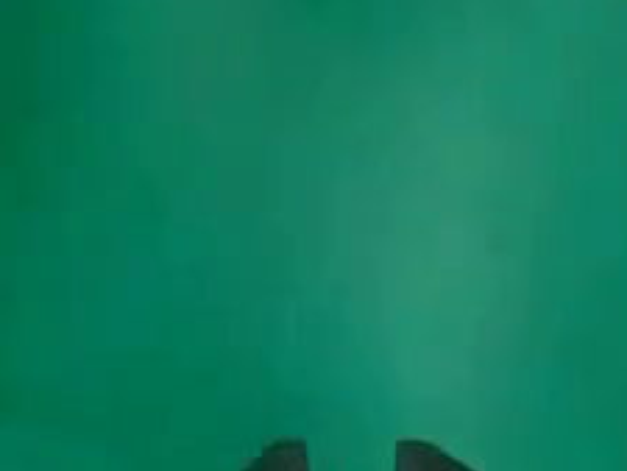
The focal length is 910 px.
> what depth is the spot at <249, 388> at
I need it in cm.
Roughly 32 cm.
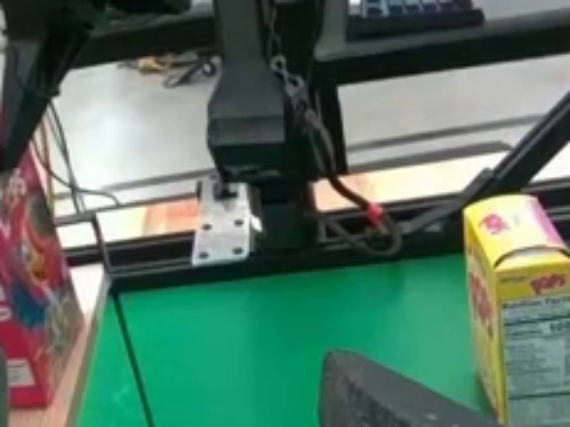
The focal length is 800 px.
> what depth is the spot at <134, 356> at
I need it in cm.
Roughly 62 cm.
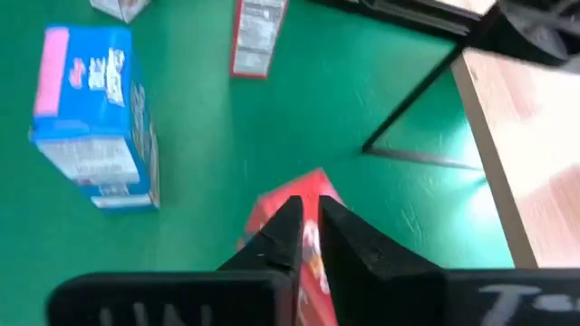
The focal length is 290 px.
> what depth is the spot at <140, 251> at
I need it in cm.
Roughly 23 cm.
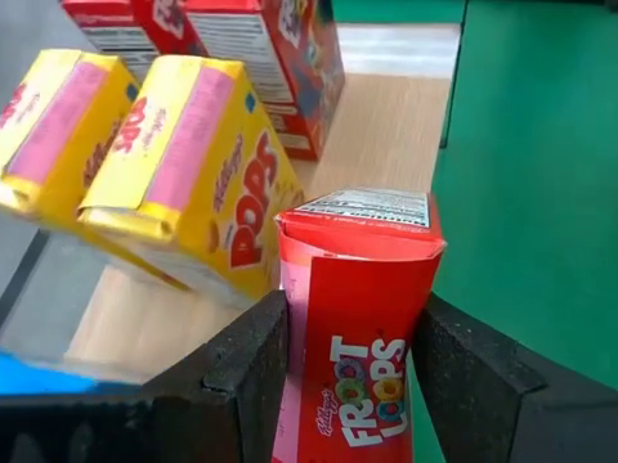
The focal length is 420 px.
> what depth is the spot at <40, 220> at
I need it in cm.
Roughly 16 cm.
